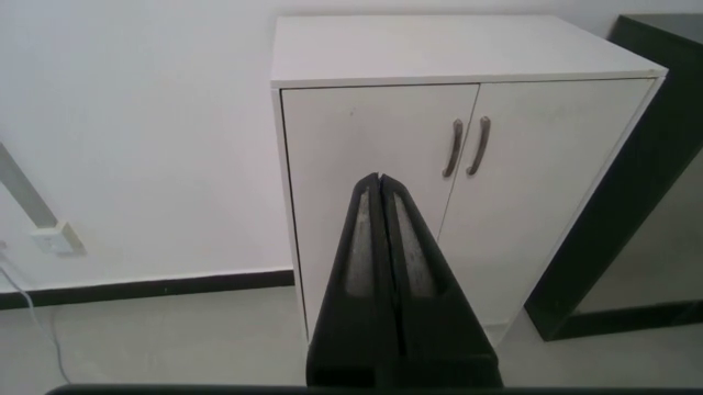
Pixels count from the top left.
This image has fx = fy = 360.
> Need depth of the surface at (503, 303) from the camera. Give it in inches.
31.5in
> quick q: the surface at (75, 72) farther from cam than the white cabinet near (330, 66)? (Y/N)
Y
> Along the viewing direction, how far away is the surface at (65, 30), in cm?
56.8cm
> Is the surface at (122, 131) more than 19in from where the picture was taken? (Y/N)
Y
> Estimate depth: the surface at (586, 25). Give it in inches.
26.9in
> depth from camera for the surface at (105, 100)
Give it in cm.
64.8cm
